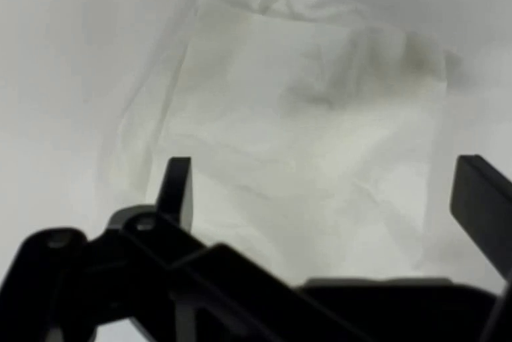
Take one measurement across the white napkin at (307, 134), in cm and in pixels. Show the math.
Real size ≈ 13.0 cm
Endpoints: (163, 56), (425, 199)
Size in pixels = √((425 - 163)² + (199 - 56)²) = 298 px
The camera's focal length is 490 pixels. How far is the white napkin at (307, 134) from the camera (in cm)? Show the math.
Distance = focal length × real size / size in pixels = 490 × 13.0 / 298 = 21.4 cm
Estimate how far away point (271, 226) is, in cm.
21.3
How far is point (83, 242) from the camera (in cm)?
10.8
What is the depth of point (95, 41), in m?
0.227
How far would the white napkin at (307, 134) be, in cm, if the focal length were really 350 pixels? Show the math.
Distance = focal length × real size / size in pixels = 350 × 13.0 / 298 = 15.3 cm
